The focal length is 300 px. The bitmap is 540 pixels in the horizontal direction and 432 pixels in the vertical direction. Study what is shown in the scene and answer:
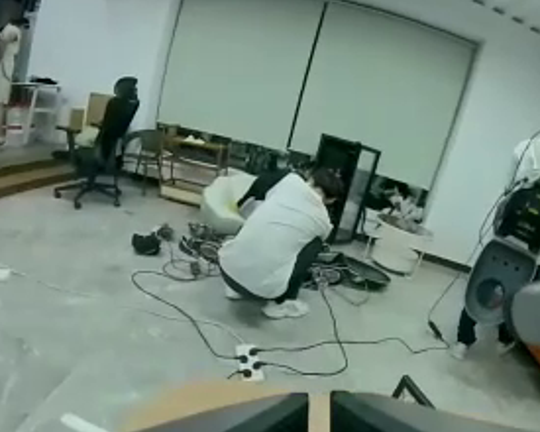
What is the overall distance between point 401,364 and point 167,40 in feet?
13.139

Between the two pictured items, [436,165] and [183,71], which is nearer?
[436,165]

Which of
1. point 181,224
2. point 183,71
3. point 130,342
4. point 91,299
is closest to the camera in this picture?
point 130,342

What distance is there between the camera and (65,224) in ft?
6.907

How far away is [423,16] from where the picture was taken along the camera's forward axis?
8.487 feet

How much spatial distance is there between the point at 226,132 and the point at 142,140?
99.0cm

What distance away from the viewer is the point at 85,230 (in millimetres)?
2098

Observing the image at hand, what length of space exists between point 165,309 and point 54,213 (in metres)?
1.562

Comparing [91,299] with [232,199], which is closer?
[91,299]

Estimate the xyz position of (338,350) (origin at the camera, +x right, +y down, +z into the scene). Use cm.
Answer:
(33.8, 68.5, 137.1)

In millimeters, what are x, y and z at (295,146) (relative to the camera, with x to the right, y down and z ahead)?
(283, -810, 3409)

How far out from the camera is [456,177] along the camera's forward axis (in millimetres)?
2859

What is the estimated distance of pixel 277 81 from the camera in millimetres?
3269

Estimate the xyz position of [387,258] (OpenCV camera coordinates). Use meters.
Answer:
(1.079, 0.377, 2.546)

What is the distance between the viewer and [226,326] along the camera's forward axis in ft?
4.690

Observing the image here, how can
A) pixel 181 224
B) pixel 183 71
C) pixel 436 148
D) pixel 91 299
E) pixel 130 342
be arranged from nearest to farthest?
pixel 130 342 → pixel 91 299 → pixel 181 224 → pixel 436 148 → pixel 183 71

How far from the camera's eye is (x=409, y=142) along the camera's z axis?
310.0cm

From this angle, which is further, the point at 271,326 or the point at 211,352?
the point at 271,326

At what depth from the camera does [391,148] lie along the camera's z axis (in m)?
3.163

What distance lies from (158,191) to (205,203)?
3.466 feet

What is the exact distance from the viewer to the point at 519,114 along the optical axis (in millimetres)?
2524

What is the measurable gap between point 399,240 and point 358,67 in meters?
1.961

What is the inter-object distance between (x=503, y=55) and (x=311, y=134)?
2.337 meters
